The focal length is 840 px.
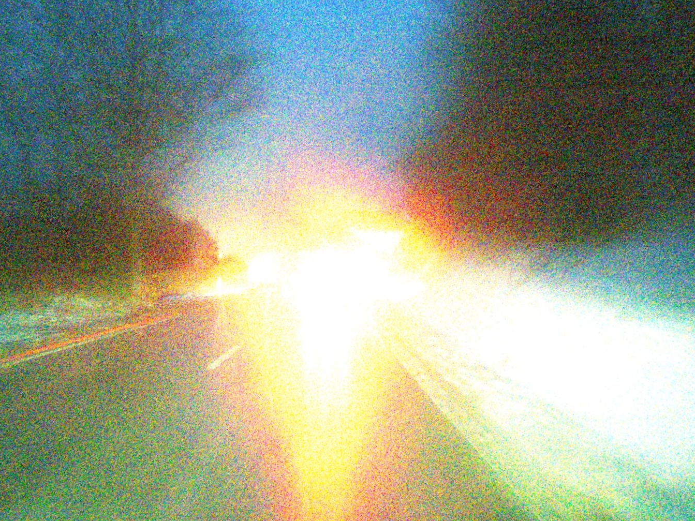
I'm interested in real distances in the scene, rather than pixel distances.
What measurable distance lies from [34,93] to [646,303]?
19930 mm

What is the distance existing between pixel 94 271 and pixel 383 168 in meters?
17.6

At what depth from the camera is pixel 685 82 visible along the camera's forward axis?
14.5 metres

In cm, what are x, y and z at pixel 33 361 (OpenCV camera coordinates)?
(-503, 155, 1316)

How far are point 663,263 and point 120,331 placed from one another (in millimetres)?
11925

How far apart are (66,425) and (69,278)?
2464 centimetres

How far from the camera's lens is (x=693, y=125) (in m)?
15.5

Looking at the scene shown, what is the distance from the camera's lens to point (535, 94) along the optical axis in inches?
951

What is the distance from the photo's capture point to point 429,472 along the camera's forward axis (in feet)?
21.5

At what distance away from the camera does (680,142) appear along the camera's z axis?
51.2ft

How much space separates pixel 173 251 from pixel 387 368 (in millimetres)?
64635

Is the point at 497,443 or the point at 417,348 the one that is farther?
the point at 417,348

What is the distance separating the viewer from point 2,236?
2318 centimetres

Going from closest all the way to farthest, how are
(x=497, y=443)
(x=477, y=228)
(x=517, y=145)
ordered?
(x=497, y=443), (x=517, y=145), (x=477, y=228)

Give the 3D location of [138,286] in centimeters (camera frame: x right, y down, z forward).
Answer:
(-786, 95, 3117)

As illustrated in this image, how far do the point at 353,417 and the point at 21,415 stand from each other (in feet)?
11.1

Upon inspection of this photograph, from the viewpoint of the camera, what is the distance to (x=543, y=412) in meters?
8.96

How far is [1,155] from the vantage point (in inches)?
903

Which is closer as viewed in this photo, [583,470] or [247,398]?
[583,470]

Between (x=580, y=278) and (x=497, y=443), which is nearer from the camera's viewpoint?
(x=497, y=443)

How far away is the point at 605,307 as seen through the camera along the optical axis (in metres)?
14.0

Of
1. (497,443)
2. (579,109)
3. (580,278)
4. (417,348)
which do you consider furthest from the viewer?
(579,109)

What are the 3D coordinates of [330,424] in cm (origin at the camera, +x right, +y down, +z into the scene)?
(-16, 154, 822)
